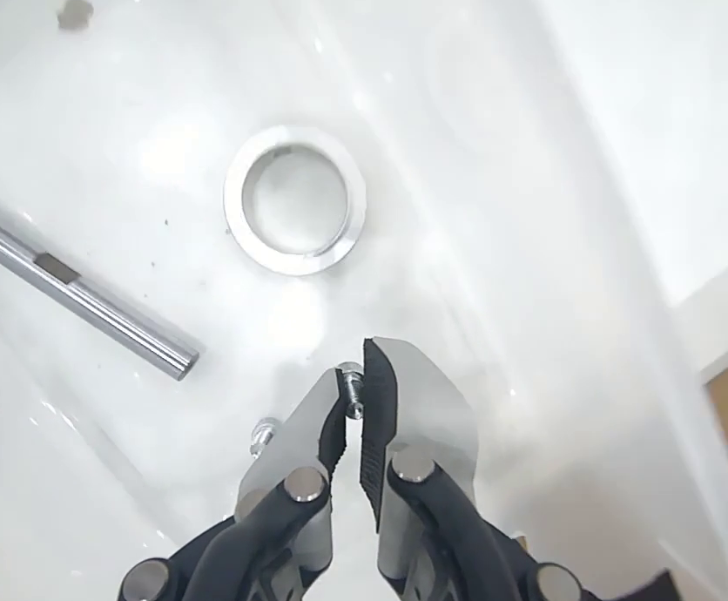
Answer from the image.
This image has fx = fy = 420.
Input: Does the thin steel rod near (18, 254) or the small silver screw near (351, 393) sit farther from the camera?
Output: The thin steel rod.
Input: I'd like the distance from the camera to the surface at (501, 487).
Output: 7.5 inches.
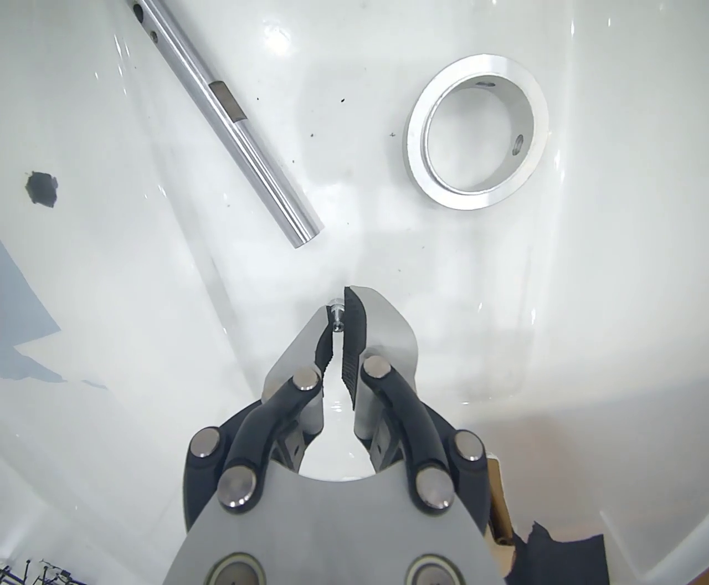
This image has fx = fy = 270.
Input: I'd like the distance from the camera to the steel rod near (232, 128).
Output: 4.4 inches.
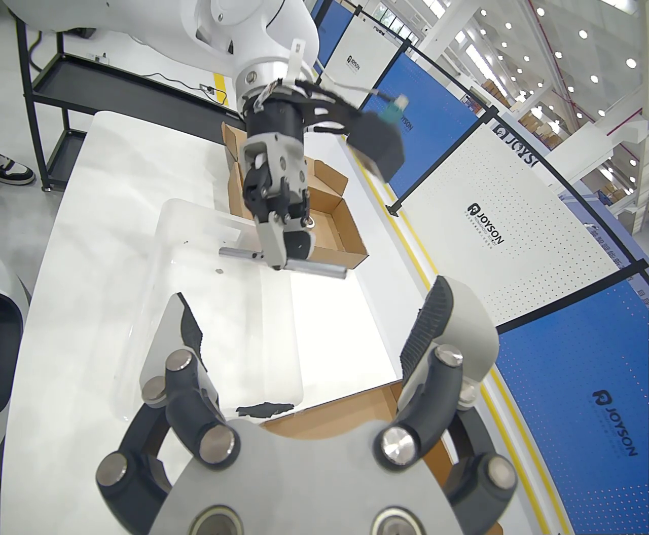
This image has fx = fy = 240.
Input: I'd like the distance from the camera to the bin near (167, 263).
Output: 15.6 inches.
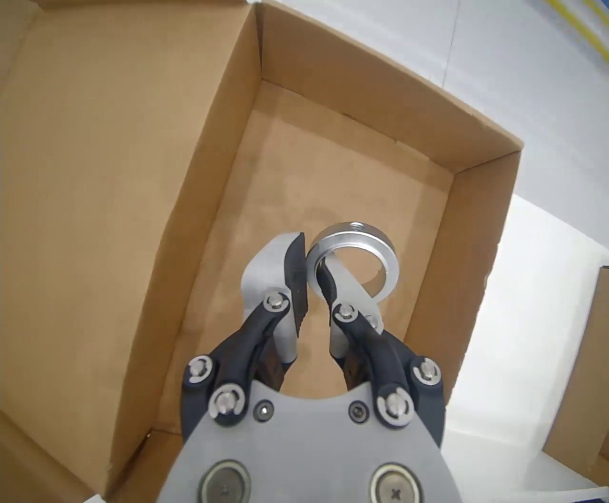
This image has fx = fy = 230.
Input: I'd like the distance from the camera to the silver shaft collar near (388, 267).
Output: 5.2 inches.
